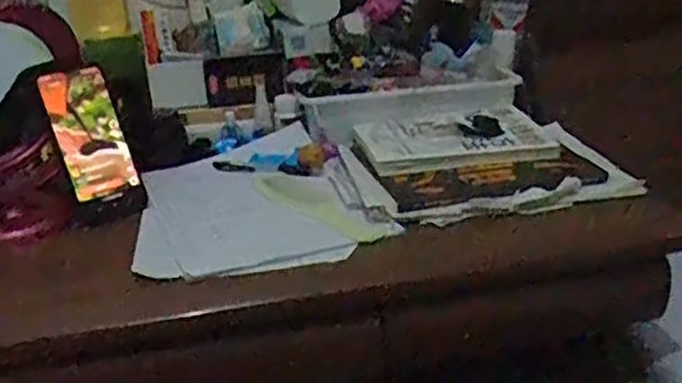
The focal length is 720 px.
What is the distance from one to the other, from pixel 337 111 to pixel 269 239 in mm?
272

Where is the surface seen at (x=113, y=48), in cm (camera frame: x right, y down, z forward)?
(-31.5, -19.9, 100.2)

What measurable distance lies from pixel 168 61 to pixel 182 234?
1.134 ft

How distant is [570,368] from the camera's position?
799mm

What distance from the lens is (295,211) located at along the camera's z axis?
73.9cm

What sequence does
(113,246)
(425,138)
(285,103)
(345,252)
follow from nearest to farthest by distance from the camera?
(345,252) → (113,246) → (425,138) → (285,103)

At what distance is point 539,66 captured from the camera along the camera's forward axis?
1089mm

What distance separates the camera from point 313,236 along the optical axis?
68.3 cm

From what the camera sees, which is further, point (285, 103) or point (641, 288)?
point (285, 103)

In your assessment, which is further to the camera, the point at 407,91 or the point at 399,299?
the point at 407,91

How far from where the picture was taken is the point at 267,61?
3.069ft

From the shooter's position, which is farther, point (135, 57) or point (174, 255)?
point (135, 57)

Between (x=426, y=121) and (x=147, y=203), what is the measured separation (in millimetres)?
340

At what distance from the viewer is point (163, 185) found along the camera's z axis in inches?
33.27

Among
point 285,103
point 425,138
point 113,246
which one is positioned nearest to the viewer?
point 113,246

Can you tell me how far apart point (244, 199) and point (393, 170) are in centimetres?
16.4

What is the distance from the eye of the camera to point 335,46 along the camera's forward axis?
953 millimetres

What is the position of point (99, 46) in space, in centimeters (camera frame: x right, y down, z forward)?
(-33.4, -20.1, 99.9)

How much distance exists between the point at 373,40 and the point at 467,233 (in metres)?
0.342

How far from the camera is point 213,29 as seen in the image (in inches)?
39.12

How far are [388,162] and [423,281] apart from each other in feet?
0.474

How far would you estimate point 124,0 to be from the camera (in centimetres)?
98.8

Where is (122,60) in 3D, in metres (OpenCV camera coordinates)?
(-0.303, -0.182, 1.002)
